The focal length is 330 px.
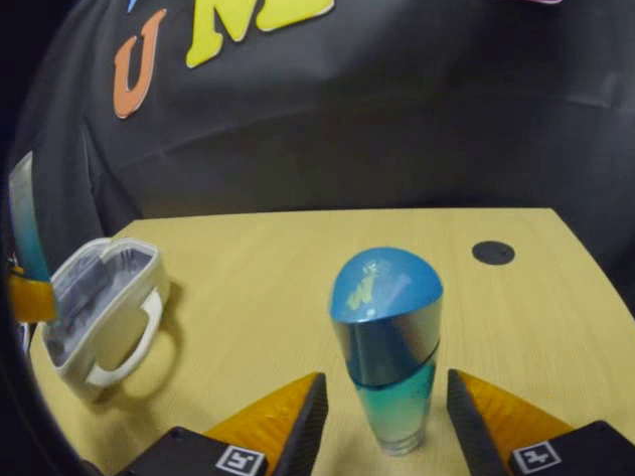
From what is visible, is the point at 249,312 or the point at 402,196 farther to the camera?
the point at 402,196

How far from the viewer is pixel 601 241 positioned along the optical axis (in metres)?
0.493

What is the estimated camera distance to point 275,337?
1.081ft

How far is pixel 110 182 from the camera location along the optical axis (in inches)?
33.18

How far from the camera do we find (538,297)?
283 mm

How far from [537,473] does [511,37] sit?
598mm

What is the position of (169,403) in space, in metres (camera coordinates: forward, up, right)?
(0.267, -0.179, -0.160)

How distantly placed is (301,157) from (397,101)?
0.211 metres

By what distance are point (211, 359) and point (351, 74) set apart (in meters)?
0.508

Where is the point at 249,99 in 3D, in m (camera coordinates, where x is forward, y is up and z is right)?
(0.570, 0.297, -0.141)

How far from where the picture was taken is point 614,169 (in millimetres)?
412

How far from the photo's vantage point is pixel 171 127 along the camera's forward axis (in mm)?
675

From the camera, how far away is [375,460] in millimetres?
180

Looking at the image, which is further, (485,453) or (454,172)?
(454,172)

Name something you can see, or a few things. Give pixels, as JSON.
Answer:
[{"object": "blue cap", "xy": [388, 340]}]

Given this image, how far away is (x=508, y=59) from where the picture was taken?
15.50 inches

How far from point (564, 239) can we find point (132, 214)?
106.8cm

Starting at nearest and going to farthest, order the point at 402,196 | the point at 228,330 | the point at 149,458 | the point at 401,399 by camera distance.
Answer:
the point at 149,458, the point at 401,399, the point at 228,330, the point at 402,196
